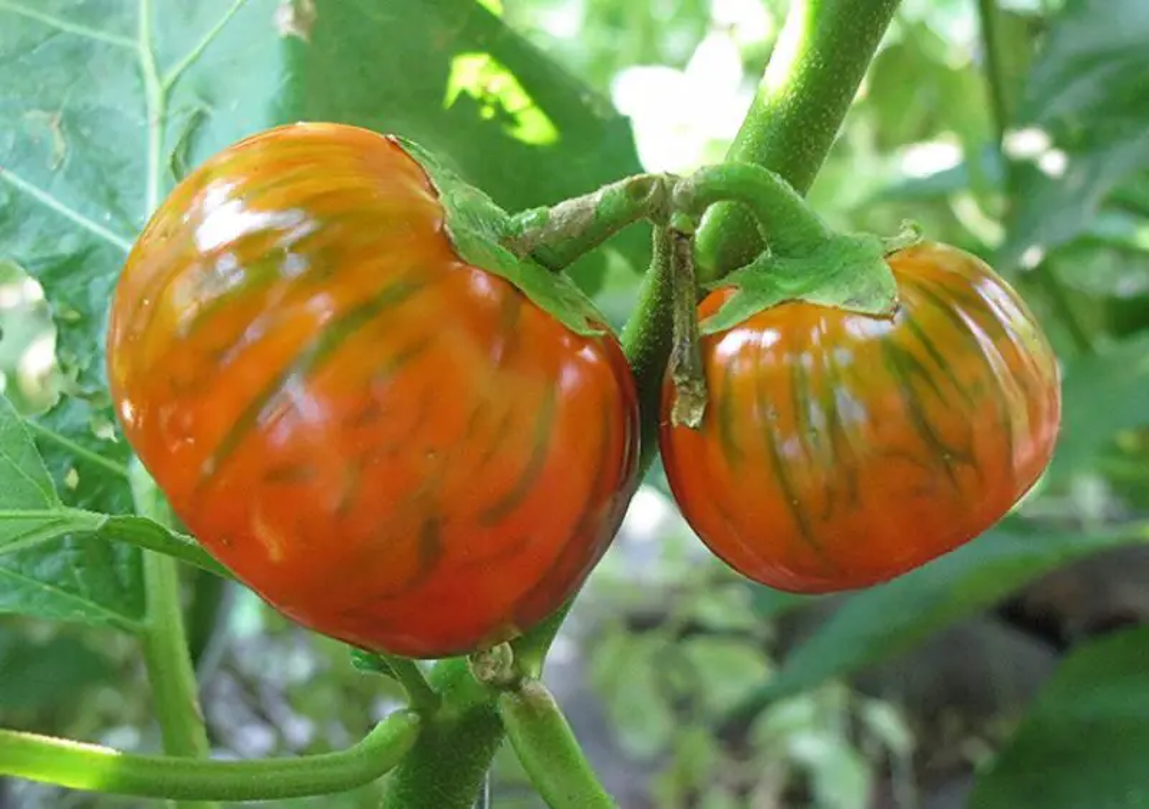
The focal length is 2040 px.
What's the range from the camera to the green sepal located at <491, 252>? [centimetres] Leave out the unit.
22

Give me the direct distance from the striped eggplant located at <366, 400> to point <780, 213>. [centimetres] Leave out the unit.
5

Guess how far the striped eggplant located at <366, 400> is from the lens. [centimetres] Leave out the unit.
21

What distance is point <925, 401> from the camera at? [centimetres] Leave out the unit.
23

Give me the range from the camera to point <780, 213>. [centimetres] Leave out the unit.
23

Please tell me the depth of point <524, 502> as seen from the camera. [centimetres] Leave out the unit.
22

